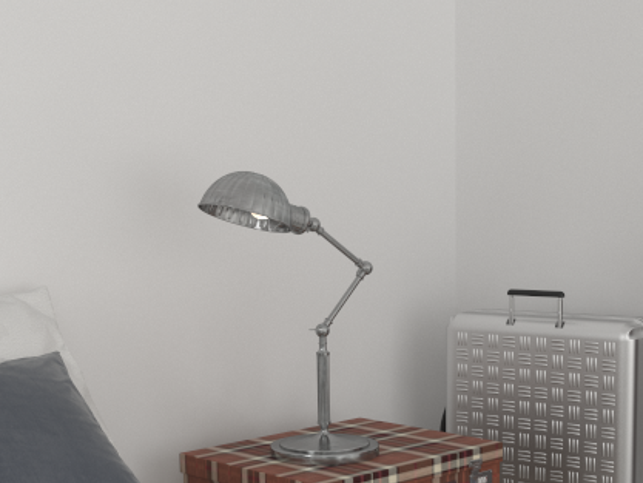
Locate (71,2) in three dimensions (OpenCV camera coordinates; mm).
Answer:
(-612, -581, 3391)

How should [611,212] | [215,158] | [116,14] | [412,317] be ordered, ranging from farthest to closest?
[412,317] > [611,212] > [215,158] > [116,14]

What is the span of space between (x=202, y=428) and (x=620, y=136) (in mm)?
1436

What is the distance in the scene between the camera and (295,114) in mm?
3913

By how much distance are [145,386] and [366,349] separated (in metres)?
0.83

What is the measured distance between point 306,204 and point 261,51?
0.45m

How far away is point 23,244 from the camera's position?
3307mm

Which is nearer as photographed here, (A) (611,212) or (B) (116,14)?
(B) (116,14)

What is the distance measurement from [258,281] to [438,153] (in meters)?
0.83

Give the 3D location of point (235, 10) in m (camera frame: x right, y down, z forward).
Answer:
(-0.23, -0.62, 3.75)

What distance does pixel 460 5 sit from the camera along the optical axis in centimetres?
435

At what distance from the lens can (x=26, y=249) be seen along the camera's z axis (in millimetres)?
3312

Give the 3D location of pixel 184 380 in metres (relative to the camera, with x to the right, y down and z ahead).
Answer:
(-0.37, 0.37, 3.66)

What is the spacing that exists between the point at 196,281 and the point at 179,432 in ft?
1.35

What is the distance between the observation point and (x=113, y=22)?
3476mm

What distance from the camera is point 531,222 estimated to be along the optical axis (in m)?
4.19

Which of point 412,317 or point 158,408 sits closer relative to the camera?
point 158,408

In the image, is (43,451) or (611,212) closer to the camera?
(43,451)

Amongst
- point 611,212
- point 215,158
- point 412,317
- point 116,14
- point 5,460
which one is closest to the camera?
point 5,460

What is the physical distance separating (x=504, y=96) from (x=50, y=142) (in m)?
1.52

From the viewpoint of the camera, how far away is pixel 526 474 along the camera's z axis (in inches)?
152

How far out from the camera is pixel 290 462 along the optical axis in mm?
3257

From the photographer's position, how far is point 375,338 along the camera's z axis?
4.17 metres
